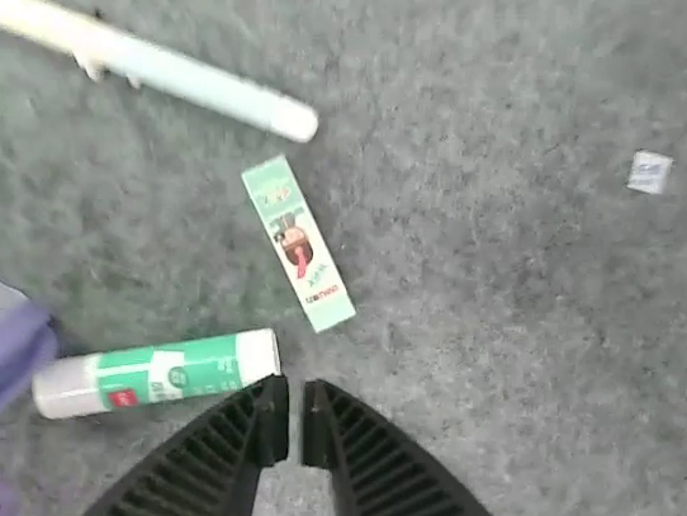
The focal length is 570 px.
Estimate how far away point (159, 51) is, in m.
0.193
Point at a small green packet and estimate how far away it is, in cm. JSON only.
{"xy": [299, 244], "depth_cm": 19.7}
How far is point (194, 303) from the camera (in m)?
0.210
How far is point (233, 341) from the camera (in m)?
0.199
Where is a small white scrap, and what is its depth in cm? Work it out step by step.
Location: (647, 171)
Edge pixels: (644, 191), (654, 152)
Apparent span = sqrt((654 - 644)^2 + (191 - 152)^2) = 40 px
Real span: about 1.5 cm
Distance = focal length * real span / apparent span = 570 * 1.5 / 40 = 21.4 cm
